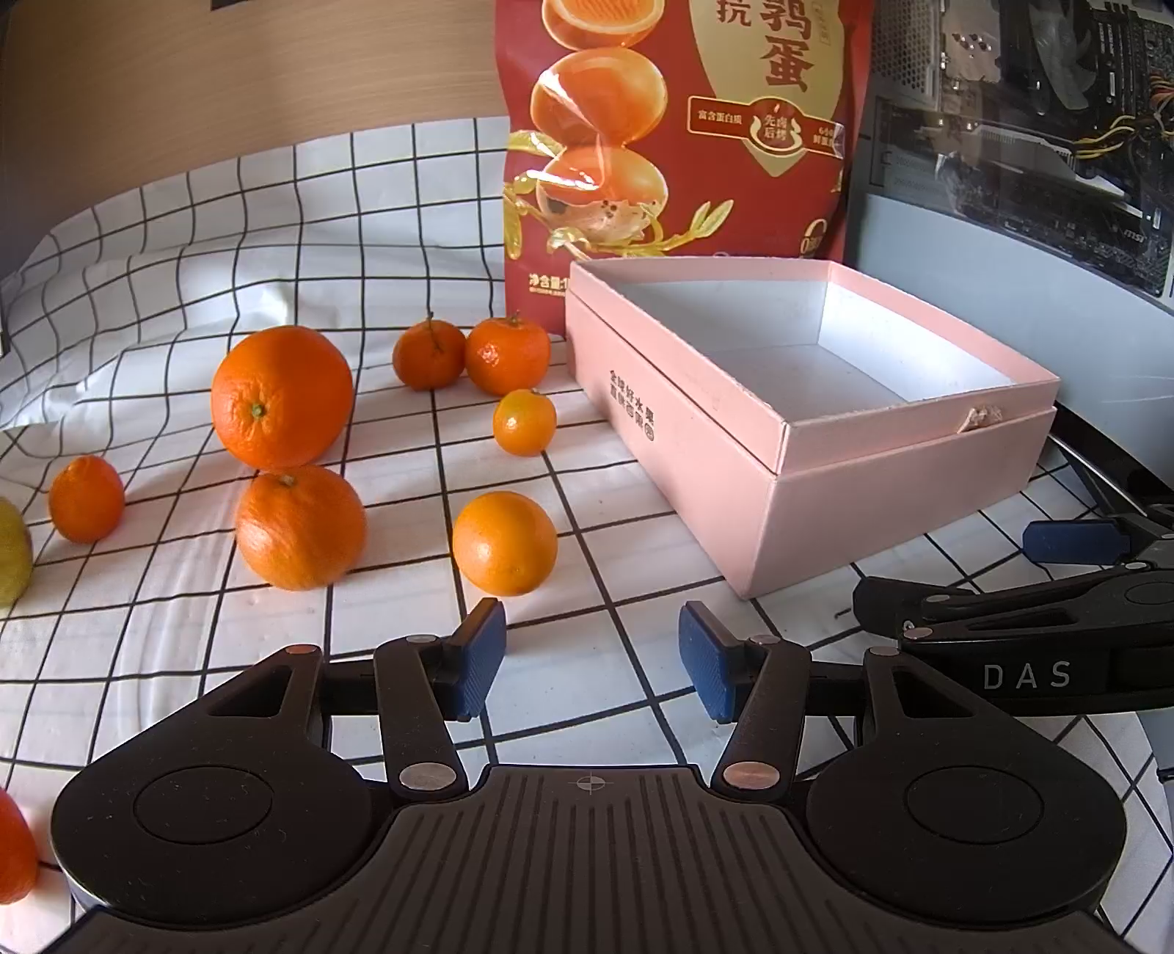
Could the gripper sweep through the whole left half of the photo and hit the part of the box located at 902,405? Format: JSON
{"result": "no"}
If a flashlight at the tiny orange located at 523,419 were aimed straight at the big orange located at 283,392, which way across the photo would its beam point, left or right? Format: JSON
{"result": "left"}
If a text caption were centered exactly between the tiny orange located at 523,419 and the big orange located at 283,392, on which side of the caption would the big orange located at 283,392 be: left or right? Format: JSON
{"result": "left"}
